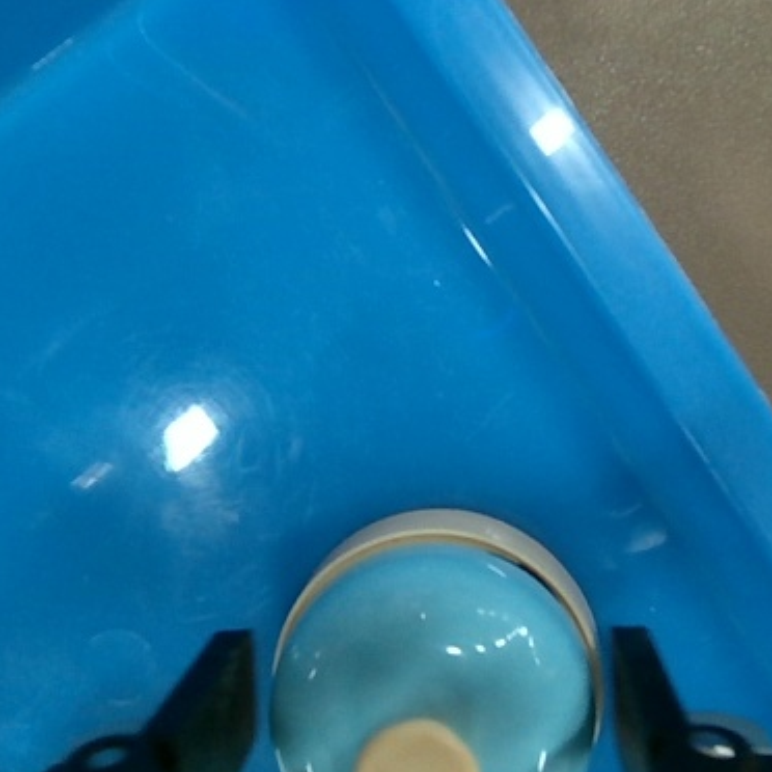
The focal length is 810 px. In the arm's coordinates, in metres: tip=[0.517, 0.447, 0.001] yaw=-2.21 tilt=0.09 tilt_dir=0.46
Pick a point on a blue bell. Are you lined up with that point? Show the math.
Blue bell: pixel (438, 706)
Where the gripper would land: (431, 658)
Error right in the picture ≈ 0.006 m
Error up in the picture ≈ 0.008 m (measured in the arm's xy plane; from this camera angle, the point appears below the landing spot)
Picture right, in the arm's axes = (cos(yaw), sin(yaw)) = (cos(-2.21), sin(-2.21)) = (-0.597, -0.803)
Picture up, in the arm's axes = (-sin(yaw), cos(yaw)) = (0.803, -0.597)
Move = error right · picture right + error up · picture up = 0.006 · (-0.597, -0.803) + 0.008 · (0.803, -0.597) = (0.003, -0.010) m
Target = tip + move = (0.517, 0.447) + (0.003, -0.010) = (0.520, 0.437) m
Distance to move = √(0.003² + (-0.010)²) = 0.010 m
Lined up (within 0.02 m)? 0.010 < 0.02, so yes
